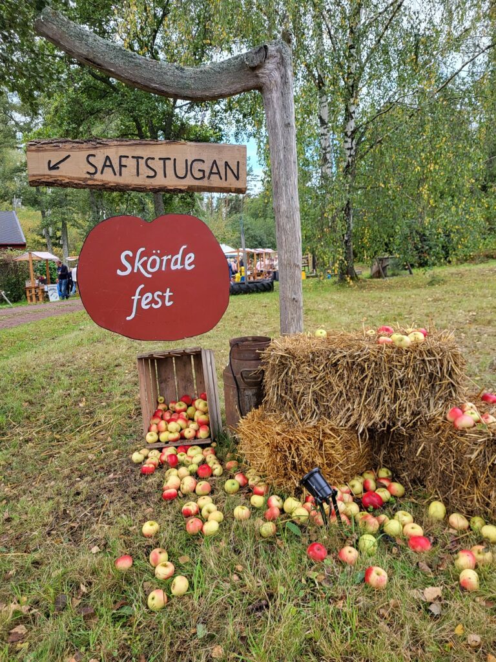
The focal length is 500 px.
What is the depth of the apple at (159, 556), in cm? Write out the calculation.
Opposite edges: (155, 548), (155, 567)
Actual size ≈ 8.3 cm
Size in the image = 567 - 548 = 19 px
Distance = focal length · actual size / size in the image = 500 · 8.3 / 19 = 218.4 cm
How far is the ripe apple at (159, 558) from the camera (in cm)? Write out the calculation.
Opposite edges: (155, 548), (155, 567)
Actual size ≈ 8.3 cm
Size in the image = 567 - 548 = 19 px
Distance = focal length · actual size / size in the image = 500 · 8.3 / 19 = 218.4 cm
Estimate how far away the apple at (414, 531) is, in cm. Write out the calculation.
Opposite edges: (402, 531), (423, 531)
Actual size ≈ 8.5 cm
Size in the image = 423 - 402 = 21 px
Distance = focal length · actual size / size in the image = 500 · 8.5 / 21 = 202.4 cm
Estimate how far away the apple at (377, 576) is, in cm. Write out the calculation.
Opposite edges: (364, 577), (388, 578)
Actual size ≈ 8.4 cm
Size in the image = √((388 - 364)² + (578 - 577)²) = 24 px
Distance = focal length · actual size / size in the image = 500 · 8.4 / 24 = 175.0 cm
